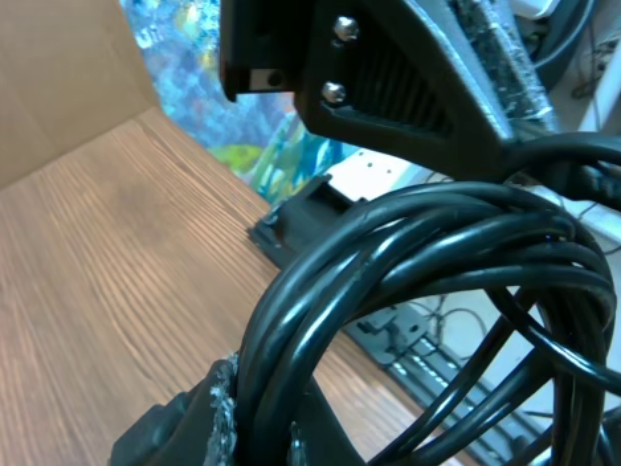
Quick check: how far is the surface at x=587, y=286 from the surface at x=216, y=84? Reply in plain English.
The straight-line distance between the surface at x=587, y=286 and the surface at x=216, y=84 is 35.4 inches.
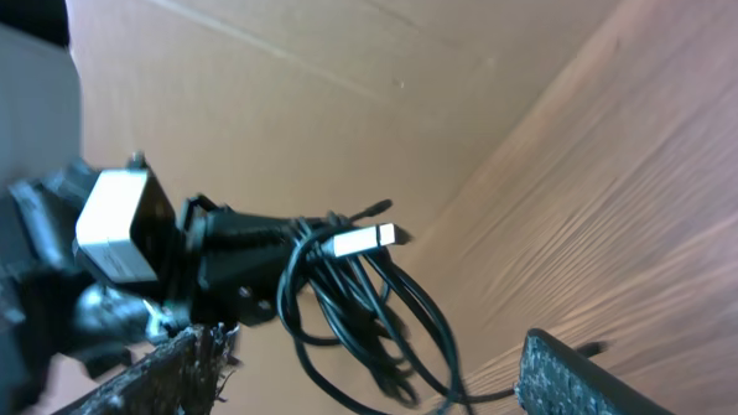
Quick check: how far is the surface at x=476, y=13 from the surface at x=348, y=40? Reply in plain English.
The straight-line distance between the surface at x=476, y=13 and the surface at x=348, y=40 is 7.8 inches.
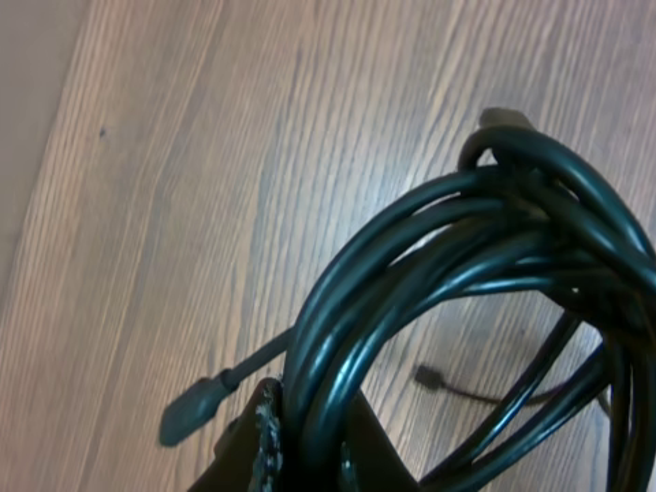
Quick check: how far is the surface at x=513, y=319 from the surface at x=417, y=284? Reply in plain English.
The straight-line distance between the surface at x=513, y=319 and the surface at x=417, y=284 is 9.8 inches.
